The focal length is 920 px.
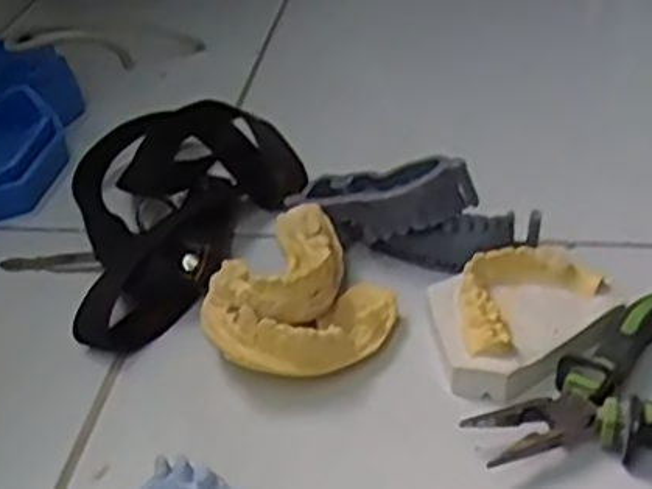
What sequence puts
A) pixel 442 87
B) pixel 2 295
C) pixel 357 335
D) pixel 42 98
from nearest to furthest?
pixel 357 335
pixel 2 295
pixel 42 98
pixel 442 87

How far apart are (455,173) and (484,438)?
0.110 metres

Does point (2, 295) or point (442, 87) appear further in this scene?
point (442, 87)

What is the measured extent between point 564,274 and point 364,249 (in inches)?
3.29

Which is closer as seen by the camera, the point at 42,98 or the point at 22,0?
the point at 42,98

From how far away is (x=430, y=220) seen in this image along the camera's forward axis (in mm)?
369

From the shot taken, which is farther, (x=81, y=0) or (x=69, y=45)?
(x=81, y=0)

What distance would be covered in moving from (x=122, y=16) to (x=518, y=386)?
41.0 cm

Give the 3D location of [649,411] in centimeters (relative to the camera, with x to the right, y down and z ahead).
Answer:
(10.2, 5.3, 29.4)

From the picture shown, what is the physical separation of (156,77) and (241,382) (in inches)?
10.69

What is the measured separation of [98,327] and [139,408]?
0.126 ft

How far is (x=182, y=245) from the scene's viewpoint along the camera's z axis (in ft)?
1.222

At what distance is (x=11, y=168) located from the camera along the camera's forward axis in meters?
0.429

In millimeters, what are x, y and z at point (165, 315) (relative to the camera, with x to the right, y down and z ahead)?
(-63, 28, 358)

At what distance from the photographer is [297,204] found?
38.5cm

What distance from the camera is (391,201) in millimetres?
365

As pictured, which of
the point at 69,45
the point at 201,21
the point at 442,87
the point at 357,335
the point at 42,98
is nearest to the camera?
the point at 357,335

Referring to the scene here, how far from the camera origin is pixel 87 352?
0.348 m

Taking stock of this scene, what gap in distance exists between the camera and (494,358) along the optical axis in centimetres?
31.5

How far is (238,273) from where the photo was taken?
13.77 inches

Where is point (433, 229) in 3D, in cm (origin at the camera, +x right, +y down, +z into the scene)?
(4.3, -0.6, 37.3)

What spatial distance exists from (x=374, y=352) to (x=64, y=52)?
0.984 ft

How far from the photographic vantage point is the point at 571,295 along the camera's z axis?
342 millimetres
